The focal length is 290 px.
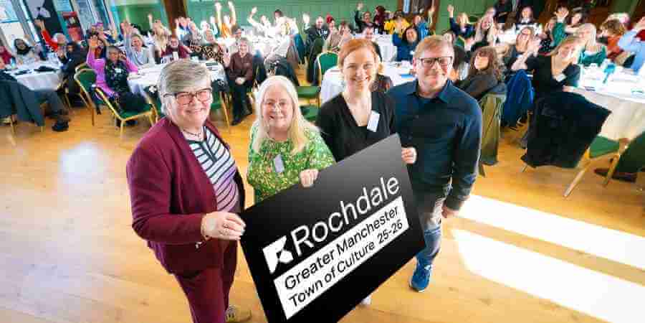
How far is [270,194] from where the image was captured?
4.52ft

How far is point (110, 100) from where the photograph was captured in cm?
438

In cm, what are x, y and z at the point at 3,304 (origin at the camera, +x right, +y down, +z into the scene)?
(-224, 101, 206)

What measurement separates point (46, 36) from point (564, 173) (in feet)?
37.1

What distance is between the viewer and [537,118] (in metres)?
2.78

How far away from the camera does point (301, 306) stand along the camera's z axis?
3.17 ft

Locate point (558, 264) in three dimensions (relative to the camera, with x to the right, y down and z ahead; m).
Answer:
(1.81, 0.79, 2.23)

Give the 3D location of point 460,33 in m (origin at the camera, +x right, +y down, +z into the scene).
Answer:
(3.45, -3.20, 7.31)

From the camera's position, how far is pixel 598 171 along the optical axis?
3.38m

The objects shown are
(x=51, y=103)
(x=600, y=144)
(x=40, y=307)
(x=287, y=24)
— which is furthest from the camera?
(x=287, y=24)

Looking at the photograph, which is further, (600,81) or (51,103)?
(51,103)

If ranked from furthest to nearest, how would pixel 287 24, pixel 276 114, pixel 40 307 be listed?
pixel 287 24 → pixel 40 307 → pixel 276 114

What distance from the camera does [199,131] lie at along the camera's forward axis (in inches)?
46.2

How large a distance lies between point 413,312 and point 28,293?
9.01 ft

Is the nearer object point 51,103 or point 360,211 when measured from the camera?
point 360,211

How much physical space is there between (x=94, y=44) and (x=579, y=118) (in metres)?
6.79

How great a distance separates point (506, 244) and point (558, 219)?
709mm

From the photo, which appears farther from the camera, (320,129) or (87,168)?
(87,168)

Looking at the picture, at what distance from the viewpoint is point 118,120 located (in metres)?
4.90

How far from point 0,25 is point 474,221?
38.5 feet

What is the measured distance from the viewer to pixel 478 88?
119 inches

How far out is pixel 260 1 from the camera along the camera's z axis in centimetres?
1185

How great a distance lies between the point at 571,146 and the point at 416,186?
204 cm
